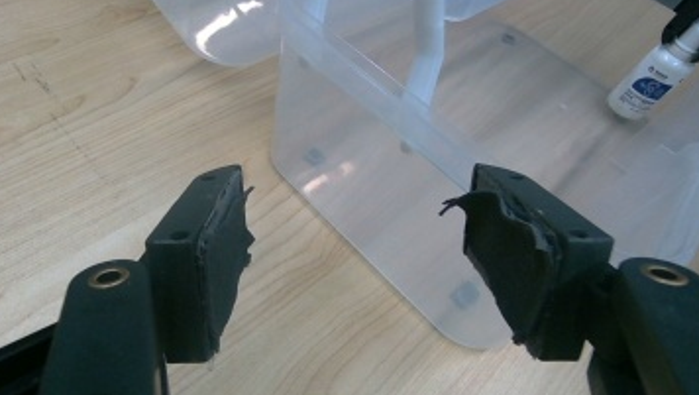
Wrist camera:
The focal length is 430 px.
Give the depth of the bottle relative to the camera. (in centimetres)
Not visible? Then just say "unknown".
Around 33.2 centimeters.
Estimate how far from the lens point (140, 173) is. (in centimetres)
22.8 centimeters, roughly.
how far apart point (660, 179) and point (466, 63)
(in centimetres)
About 17.3 centimeters.
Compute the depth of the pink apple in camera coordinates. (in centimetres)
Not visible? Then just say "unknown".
unknown
Guess how far the box near (401, 166) is from the lens. (in centimetres)
Not visible? Then just say "unknown".
About 18.3 centimeters.
